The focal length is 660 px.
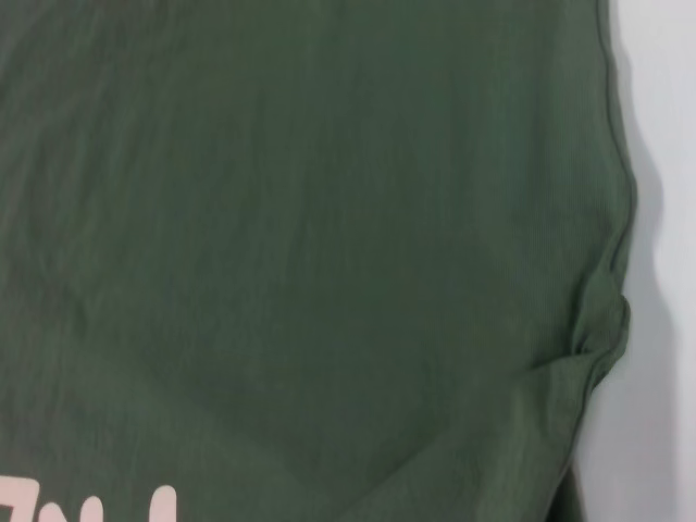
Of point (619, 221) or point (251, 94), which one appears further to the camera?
point (251, 94)

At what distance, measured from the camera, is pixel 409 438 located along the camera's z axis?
0.231 metres

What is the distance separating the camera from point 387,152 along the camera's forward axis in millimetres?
288

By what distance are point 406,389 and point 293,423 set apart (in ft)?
0.155

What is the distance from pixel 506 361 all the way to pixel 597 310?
3.4 centimetres

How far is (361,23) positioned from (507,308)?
17.3 cm

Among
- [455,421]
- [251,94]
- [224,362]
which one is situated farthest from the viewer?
[251,94]

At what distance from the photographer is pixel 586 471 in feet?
0.680

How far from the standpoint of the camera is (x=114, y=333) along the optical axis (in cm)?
31.0

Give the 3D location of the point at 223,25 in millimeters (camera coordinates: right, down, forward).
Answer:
(-73, -133, 371)

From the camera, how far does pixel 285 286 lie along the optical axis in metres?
0.281

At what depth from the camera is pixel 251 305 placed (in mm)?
285

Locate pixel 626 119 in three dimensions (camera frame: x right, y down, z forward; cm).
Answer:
(10.3, -5.5, 25.1)

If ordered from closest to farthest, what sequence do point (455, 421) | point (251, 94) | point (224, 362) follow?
point (455, 421)
point (224, 362)
point (251, 94)

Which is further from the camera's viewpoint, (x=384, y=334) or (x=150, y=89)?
(x=150, y=89)

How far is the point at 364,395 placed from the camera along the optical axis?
24.5 cm

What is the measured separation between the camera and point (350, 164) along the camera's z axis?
29.4 centimetres

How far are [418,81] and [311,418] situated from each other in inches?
6.11

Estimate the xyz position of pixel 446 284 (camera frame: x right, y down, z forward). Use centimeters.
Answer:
(3.5, 0.8, 24.9)

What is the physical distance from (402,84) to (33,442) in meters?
0.235

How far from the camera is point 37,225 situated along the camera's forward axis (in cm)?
36.5

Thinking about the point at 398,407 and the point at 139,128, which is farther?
the point at 139,128

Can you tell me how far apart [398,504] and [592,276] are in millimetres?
101
